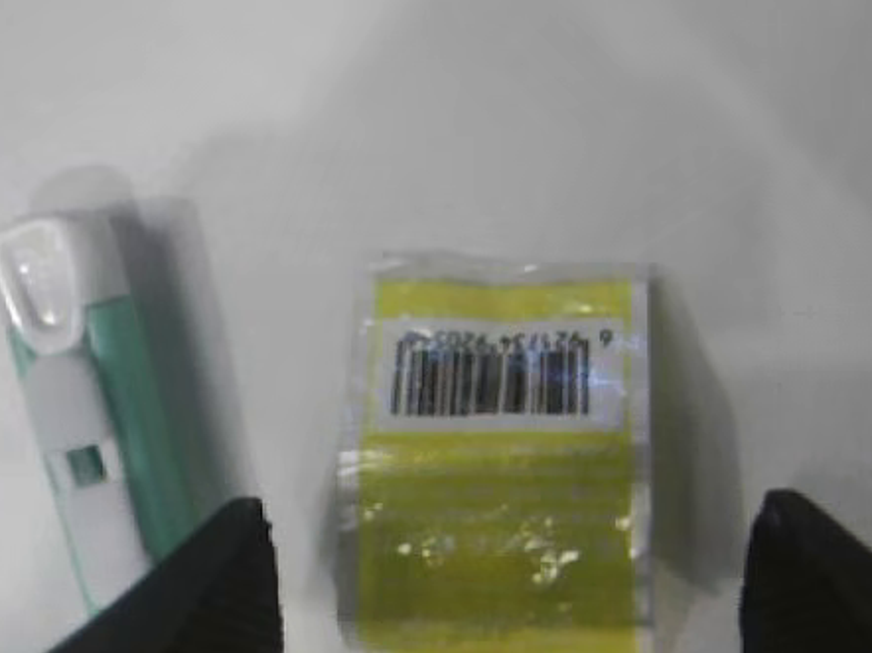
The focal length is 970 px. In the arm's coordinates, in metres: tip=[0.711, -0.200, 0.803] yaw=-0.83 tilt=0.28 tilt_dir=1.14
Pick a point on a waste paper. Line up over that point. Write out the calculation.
Waste paper: pixel (502, 555)
Spot straight below the gripper: (503, 523)
Error right in the picture ≈ 0.000 m
Error up in the picture ≈ -0.001 m
Picture right, in the arm's axes = (cos(yaw), sin(yaw)) = (cos(-0.83), sin(-0.83)) = (0.675, -0.738)
Picture up, in the arm's axes = (-sin(yaw), cos(yaw)) = (0.738, 0.675)
Move = error right · picture right + error up · picture up = 0.000 · (0.675, -0.738) + (-0.001) · (0.738, 0.675) = (-0.001, -0.001) m
Target = tip + move = (0.711, -0.200) + (-0.001, -0.001) = (0.710, -0.201) m
Distance to move = √((-0.001)² + (-0.001)²) = 0.001 m
Already lined up (within 0.02 m)? 0.001 < 0.02, so yes
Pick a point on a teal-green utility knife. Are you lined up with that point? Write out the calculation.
Teal-green utility knife: pixel (113, 456)
Spot straight below the gripper: (503, 523)
Error right in the picture ≈ -0.049 m
Error up in the picture ≈ 0.009 m
Picture right, in the arm's axes = (cos(yaw), sin(yaw)) = (cos(-0.83), sin(-0.83)) = (0.675, -0.738)
Picture up, in the arm's axes = (-sin(yaw), cos(yaw)) = (0.738, 0.675)
Move = error right · picture right + error up · picture up = -0.049 · (0.675, -0.738) + 0.009 · (0.738, 0.675) = (-0.026, 0.042) m
Target = tip + move = (0.711, -0.200) + (-0.026, 0.042) = (0.685, -0.158) m
Distance to move = √((-0.026)² + 0.042²) = 0.049 m
Lined up (within 0.02 m)? 0.049 ≥ 0.02, so no
